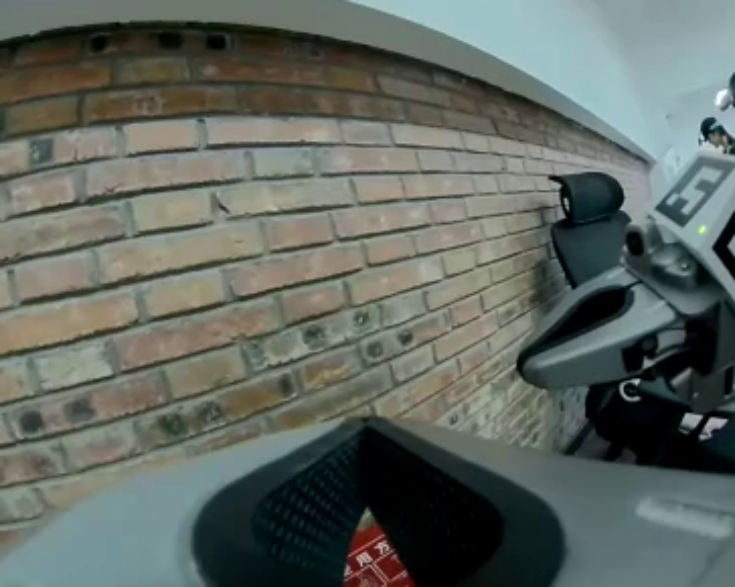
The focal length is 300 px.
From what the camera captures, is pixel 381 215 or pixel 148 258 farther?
pixel 381 215

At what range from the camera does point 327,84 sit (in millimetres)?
499

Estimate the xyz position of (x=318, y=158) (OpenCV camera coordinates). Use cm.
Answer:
(-8.4, -23.5, 49.7)

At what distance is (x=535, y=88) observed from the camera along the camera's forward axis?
0.755 metres

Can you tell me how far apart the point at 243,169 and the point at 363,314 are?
1.049ft

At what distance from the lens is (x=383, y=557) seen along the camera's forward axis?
1.513ft

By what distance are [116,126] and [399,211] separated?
0.509 meters

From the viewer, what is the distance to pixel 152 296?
36.2cm

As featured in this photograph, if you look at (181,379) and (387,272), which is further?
(387,272)

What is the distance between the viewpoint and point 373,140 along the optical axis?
1.834 ft

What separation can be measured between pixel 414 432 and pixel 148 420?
0.430 m

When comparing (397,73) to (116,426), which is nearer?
(116,426)

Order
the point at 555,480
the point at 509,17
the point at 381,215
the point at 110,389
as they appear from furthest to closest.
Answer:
1. the point at 509,17
2. the point at 381,215
3. the point at 110,389
4. the point at 555,480

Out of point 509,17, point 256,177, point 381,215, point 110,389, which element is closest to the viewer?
point 110,389

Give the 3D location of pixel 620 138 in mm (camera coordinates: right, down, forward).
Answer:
(1585, -932, 1458)

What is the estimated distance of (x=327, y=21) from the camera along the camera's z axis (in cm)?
39.8

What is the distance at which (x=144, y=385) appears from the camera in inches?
13.95

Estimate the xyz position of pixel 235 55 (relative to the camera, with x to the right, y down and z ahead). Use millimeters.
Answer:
(-220, -401, 403)

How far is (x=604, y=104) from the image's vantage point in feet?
3.731

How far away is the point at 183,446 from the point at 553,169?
135.2cm

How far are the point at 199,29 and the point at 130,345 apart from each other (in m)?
0.516

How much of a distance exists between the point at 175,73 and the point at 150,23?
11.4cm

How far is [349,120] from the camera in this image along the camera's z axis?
1.731 feet
